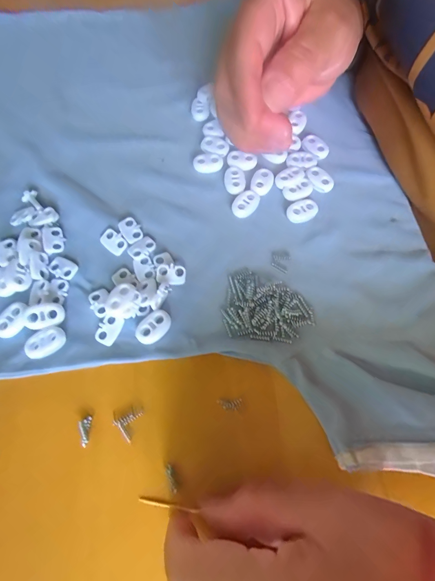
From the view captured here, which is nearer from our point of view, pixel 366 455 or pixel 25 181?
pixel 366 455

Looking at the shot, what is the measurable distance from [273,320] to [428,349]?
90 millimetres

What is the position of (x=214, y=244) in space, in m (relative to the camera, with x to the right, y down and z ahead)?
(-0.002, -0.032, 0.200)

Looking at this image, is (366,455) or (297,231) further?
(297,231)

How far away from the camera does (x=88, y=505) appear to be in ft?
0.504

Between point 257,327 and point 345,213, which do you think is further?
point 345,213

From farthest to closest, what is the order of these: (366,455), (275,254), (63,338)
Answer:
(275,254) → (63,338) → (366,455)

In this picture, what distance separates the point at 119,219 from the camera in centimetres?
20.0

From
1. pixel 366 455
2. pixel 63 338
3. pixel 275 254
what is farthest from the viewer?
pixel 275 254

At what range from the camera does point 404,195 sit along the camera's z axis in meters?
0.212

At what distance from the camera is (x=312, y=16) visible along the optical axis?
0.156 m

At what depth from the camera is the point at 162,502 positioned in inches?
5.77

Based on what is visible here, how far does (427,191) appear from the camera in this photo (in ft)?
0.632

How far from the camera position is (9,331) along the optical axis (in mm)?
173

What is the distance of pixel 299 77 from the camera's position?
15.4 cm

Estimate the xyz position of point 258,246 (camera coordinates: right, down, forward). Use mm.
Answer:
(28, -29, 197)

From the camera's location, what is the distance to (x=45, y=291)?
182 millimetres

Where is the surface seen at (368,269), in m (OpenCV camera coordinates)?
(0.099, -0.014, 0.191)

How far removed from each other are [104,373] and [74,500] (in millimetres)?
66

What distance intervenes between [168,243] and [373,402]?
0.506 feet

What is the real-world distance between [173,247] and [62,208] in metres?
0.085

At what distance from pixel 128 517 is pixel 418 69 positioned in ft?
0.914

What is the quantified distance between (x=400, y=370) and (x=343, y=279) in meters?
0.061
